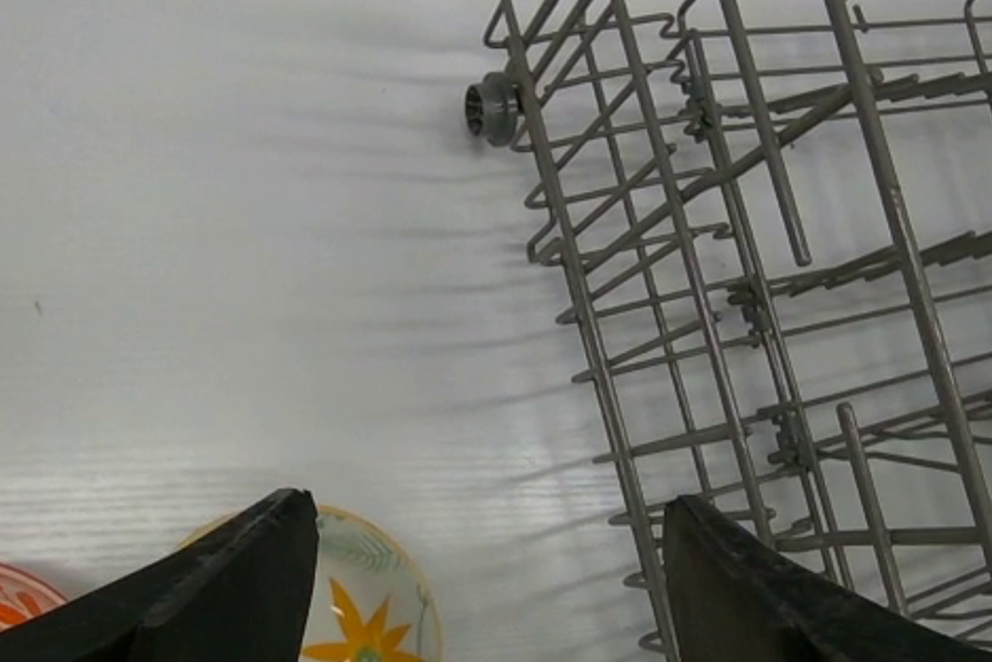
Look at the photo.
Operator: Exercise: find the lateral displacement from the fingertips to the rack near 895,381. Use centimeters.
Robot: 22.5 centimeters to the right
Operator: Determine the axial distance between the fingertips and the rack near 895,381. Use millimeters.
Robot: 239 millimeters
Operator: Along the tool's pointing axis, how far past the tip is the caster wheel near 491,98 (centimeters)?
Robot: 29.3 centimeters
